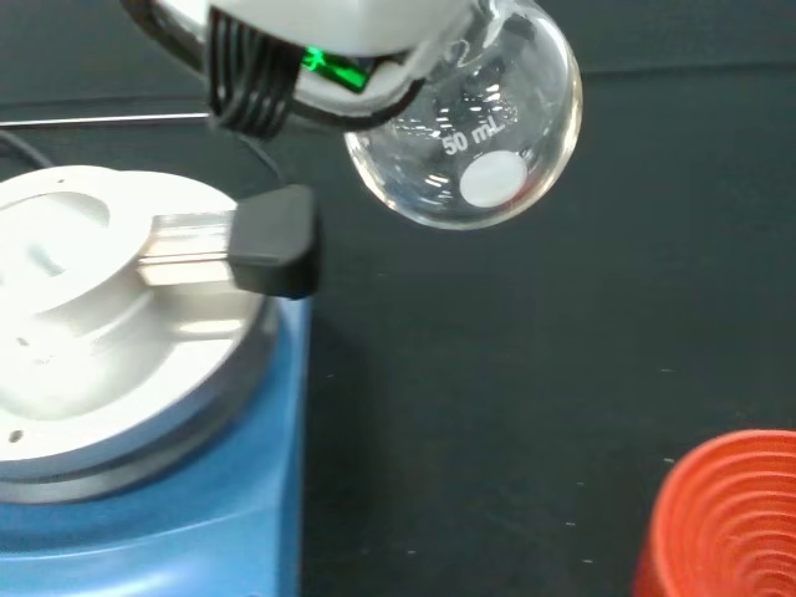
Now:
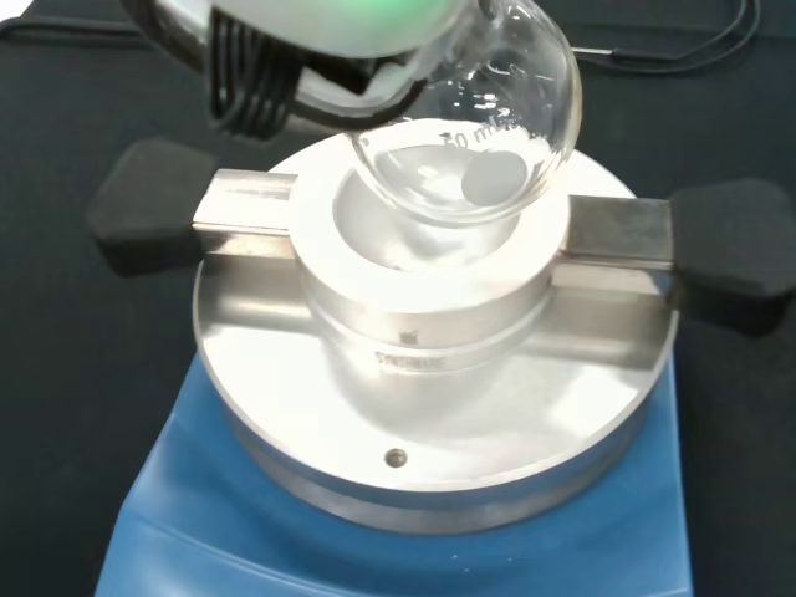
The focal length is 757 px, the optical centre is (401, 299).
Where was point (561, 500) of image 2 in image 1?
[184, 455]
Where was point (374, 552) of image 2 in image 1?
[30, 526]
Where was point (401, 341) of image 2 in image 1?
[17, 345]
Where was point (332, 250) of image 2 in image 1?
out of view
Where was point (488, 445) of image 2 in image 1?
[93, 415]
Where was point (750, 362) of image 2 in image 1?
[411, 337]
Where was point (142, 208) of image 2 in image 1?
out of view
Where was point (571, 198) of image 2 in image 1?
[155, 217]
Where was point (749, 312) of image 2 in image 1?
[278, 278]
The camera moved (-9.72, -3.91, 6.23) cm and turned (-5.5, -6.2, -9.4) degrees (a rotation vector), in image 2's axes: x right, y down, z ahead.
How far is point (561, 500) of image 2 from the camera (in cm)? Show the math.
Same point in image 1: (184, 455)
Lens distortion: small
Corrected for the turn = (184, 455) rotated by (5.5, 6.2, 9.4) degrees = (257, 348)
Parallax in x = 257 − 561 = -304 px
Pixels from centre = 257 − 401 = -144 px
Depth = (focal length × move right − pixels from centre × move ahead) ÷ parallax = (757 × (-9.72) − (-144) × 6.23) ÷ (-304) = (-7358.04 − (-897.12)) ÷ (-304) = -6460.92 ÷ (-304) = 21.3 cm
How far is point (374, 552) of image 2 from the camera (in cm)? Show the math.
Same point in image 1: (30, 526)
Lens distortion: small
Corrected for the turn = (30, 526) rotated by (5.5, 6.2, 9.4) degrees = (109, 388)
Parallax in x = 109 − 374 = -265 px
Pixels from centre = 109 − 401 = -292 px
Depth = (focal length × move right − pixels from centre × move ahead) ÷ parallax = (757 × (-9.72) − (-292) × 6.23) ÷ (-265) = (-7358.04 − (-1819.16)) ÷ (-265) = -5538.88 ÷ (-265) = 20.9 cm
